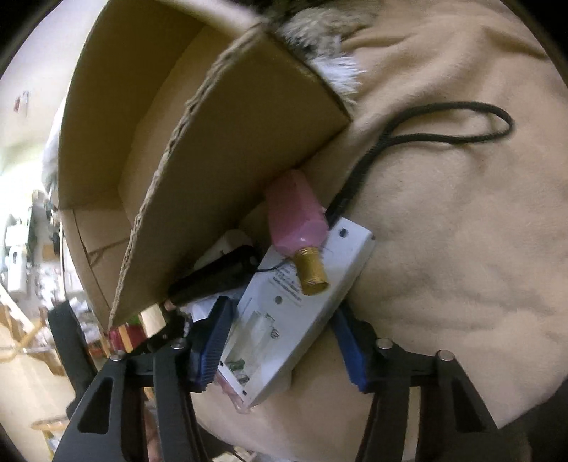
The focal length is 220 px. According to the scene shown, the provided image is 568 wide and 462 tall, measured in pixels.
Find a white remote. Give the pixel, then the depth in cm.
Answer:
(291,313), 10.4 cm

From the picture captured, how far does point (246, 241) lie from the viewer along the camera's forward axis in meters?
0.139

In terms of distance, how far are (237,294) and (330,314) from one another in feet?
0.195

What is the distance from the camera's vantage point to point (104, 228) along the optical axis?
22.9 centimetres

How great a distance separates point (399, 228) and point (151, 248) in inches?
4.30

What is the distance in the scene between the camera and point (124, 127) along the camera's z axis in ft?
0.567

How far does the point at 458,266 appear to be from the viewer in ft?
0.247

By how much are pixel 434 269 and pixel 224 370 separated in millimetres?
136

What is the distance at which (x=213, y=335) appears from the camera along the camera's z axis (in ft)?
0.301

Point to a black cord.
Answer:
[445,138]

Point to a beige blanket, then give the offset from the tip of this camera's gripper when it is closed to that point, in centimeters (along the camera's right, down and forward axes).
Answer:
(444,249), offset (7.2, -3.5, -5.0)

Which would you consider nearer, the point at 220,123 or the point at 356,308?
the point at 220,123

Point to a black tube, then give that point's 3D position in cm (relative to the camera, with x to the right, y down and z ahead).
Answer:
(217,274), at (-4.0, 1.7, 12.8)

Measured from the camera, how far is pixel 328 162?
0.108 metres

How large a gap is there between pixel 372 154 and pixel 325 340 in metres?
0.106

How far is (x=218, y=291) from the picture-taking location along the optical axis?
13.4 cm

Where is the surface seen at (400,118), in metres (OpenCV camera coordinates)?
(0.058, -0.062, 0.082)

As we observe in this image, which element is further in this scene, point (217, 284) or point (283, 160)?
point (217, 284)

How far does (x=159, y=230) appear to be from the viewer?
0.070 metres

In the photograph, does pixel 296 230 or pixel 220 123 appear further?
pixel 296 230

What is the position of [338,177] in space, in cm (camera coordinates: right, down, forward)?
(2.9, -3.5, 10.7)
